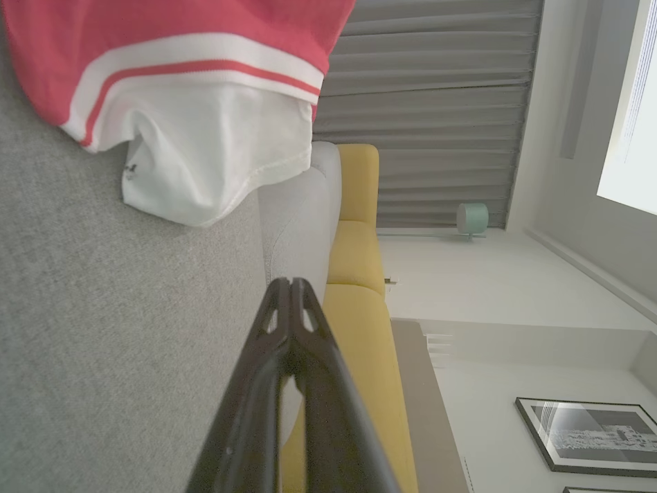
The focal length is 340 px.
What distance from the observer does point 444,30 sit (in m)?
3.250

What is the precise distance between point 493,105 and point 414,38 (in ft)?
3.212

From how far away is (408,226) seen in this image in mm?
3892

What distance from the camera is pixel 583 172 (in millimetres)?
3064

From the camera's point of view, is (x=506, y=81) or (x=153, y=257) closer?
(x=153, y=257)

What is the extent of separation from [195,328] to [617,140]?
342.9cm

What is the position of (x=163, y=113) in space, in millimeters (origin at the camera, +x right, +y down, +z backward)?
(-67, -54, -131)

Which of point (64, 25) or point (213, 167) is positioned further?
point (213, 167)

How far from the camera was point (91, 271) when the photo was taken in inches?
4.93

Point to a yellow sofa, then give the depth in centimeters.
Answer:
(357, 260), 208.1 centimeters

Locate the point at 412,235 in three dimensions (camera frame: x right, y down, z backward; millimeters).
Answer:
(861, -115, -3640)

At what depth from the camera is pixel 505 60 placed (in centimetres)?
331.0

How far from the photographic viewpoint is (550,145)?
3506 mm

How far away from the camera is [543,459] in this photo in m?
1.504

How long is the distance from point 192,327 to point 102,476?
3.56 inches

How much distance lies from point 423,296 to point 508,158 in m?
2.069

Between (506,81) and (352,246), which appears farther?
(506,81)

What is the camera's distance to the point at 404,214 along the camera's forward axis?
3.850 m
